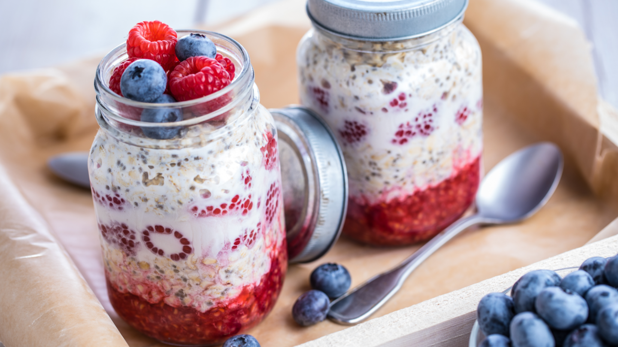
Before I do anything, I need to know how wide the mason jar with berries on top at x=187, y=186 is. In millimetres, please.
70 mm.
How long is the mason jar with berries on top at x=187, y=186 in reality (millimetres)?
121 mm.
Roughly how long would you say the detached jar lid at x=311, y=182 is (millimetres)?
67 mm.
the blueberry at x=561, y=308 how wide
In millimetres, please.
18 mm.
Please estimate how far the mason jar with berries on top at x=187, y=186 lies from the raspberry at x=199, y=78. In millimetres, please.
40 mm.
